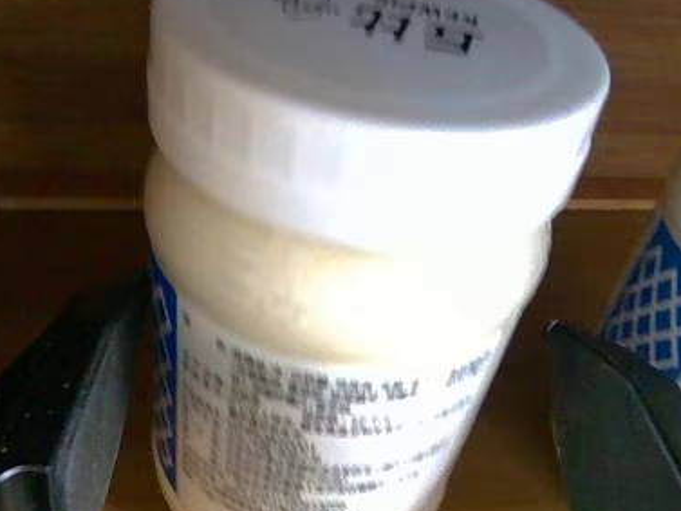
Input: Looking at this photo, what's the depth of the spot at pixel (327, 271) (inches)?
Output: Around 3 in.
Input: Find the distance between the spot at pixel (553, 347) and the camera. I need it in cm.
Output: Around 11 cm.
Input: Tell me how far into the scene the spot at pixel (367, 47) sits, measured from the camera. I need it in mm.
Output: Around 80 mm.
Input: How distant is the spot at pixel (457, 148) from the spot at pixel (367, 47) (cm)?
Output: Around 2 cm.
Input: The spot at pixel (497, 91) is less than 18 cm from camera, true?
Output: Yep.
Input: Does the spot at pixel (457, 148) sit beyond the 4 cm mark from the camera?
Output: Yep.
